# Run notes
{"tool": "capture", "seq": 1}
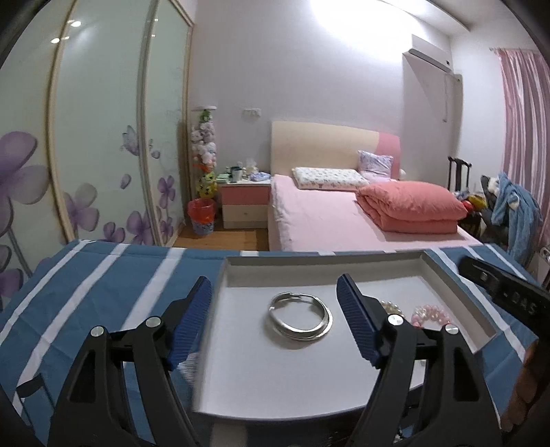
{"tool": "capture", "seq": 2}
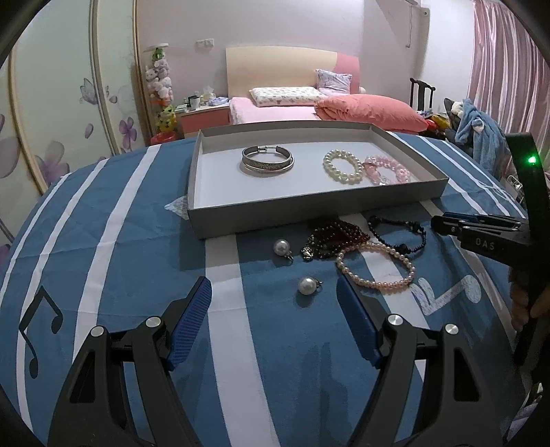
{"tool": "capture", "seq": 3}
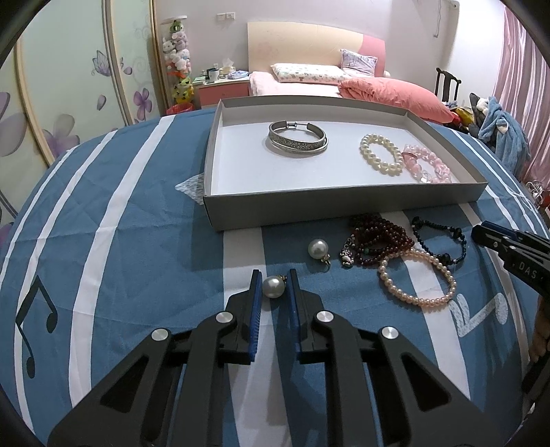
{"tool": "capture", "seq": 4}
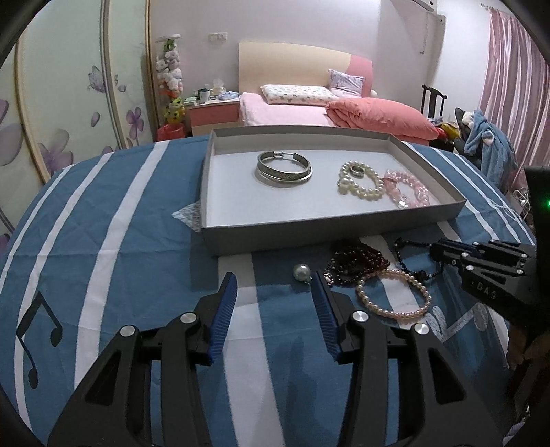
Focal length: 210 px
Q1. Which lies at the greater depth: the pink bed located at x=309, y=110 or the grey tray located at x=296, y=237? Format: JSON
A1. {"answer": "pink bed"}

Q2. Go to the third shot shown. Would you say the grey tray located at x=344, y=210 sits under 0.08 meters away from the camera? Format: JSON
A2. {"answer": false}

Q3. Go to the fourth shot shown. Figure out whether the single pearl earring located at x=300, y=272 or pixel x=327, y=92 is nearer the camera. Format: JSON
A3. {"answer": "single pearl earring located at x=300, y=272"}

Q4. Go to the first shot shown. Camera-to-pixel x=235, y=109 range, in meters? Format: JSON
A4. {"answer_m": 1.89}

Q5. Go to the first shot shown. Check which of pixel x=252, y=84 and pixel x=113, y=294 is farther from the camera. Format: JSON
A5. {"answer": "pixel x=252, y=84"}

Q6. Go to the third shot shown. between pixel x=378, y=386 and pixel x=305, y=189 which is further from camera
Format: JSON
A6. {"answer": "pixel x=305, y=189"}

